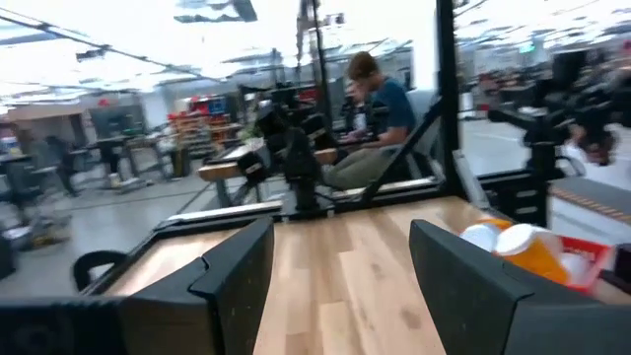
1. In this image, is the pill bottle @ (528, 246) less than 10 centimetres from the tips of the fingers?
No
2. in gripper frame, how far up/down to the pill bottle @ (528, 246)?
Down 12.5 centimetres
